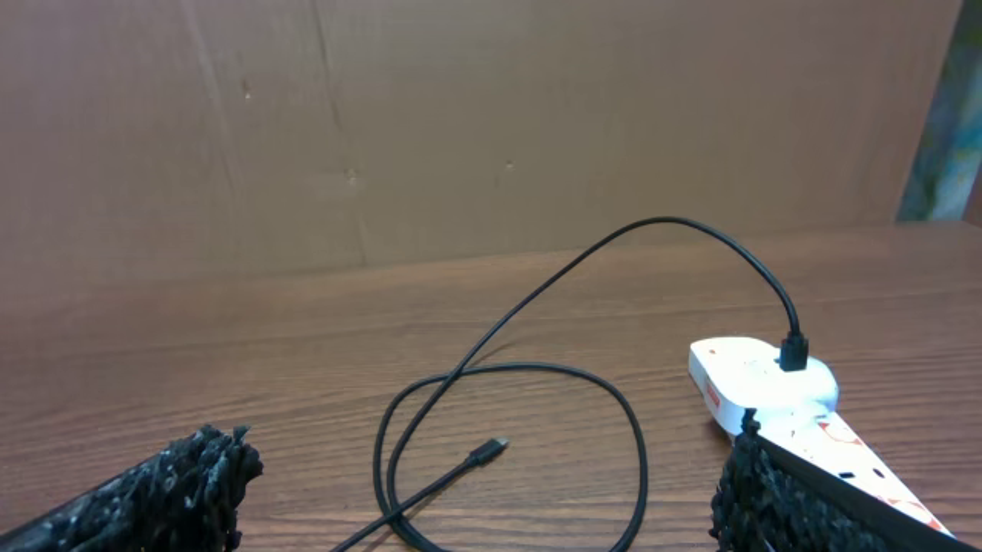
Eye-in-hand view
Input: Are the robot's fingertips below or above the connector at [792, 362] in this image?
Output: Below.
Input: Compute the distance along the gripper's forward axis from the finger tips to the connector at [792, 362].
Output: 17.3 centimeters.
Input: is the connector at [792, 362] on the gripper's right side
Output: Yes.
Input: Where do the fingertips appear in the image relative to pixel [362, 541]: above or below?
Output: Above.
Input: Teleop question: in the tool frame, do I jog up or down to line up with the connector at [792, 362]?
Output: Down.
